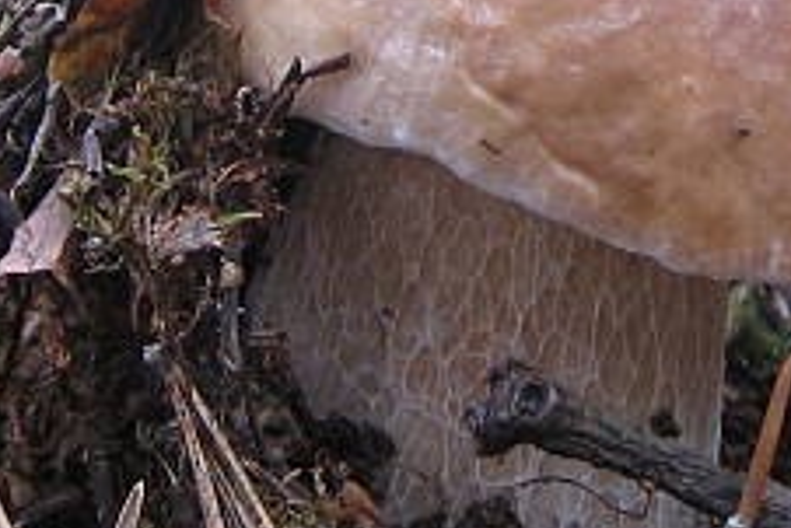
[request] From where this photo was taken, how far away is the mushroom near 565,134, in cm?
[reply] 23.3
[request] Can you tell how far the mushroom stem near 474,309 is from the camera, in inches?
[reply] 10.4
